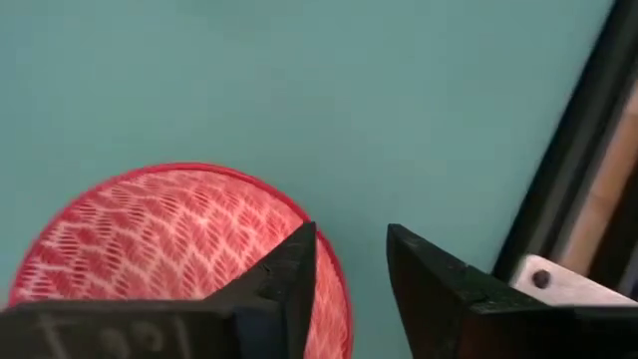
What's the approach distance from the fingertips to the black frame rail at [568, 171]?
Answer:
0.084 meters
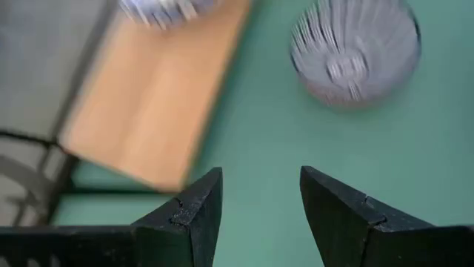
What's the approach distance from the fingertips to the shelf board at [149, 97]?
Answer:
0.212 meters
